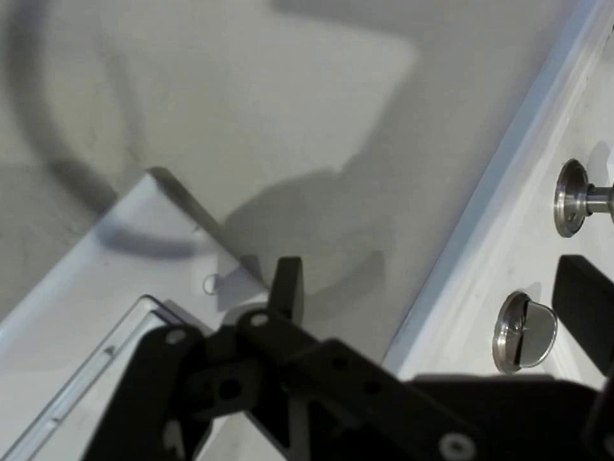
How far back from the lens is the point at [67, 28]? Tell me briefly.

The depth of the point at [67, 28] is 13 cm.

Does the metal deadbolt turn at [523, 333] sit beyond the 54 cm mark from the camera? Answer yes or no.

No

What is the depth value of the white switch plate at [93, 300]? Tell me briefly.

The distance from the camera to the white switch plate at [93, 300] is 14 cm.

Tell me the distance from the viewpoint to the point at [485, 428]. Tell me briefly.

Looking through the camera, the point at [485, 428] is about 8 cm away.

